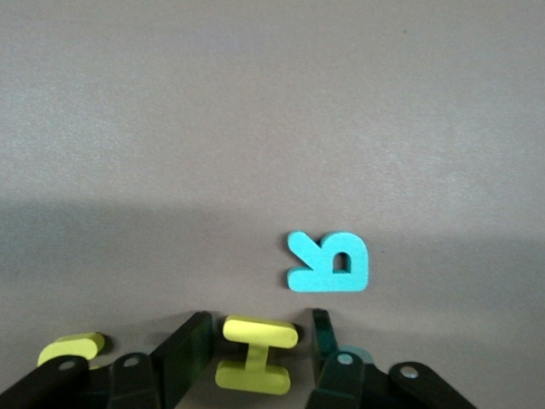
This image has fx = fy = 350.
Operator: distance camera the point at <212, 136>
Robot: 14.9 cm
Operator: What depth would a depth sensor at the camera report for the point at <247, 252>?
Robot: 15.1 cm
Operator: depth from camera for the point at <444, 218>
Robot: 15.5 cm
Operator: Range to the point at <57, 200>?
Robot: 14.7 cm
Operator: Range to the point at <538, 61>?
Robot: 15.6 cm
Operator: For the log: distance between the point at <57, 200> and the point at <247, 252>?
Robot: 8.2 cm
Operator: Where along the depth axis is the point at <380, 131>, counting from the camera?
Robot: 15.3 cm
Operator: Quick one: depth of the point at <298, 128>?
Robot: 15.1 cm
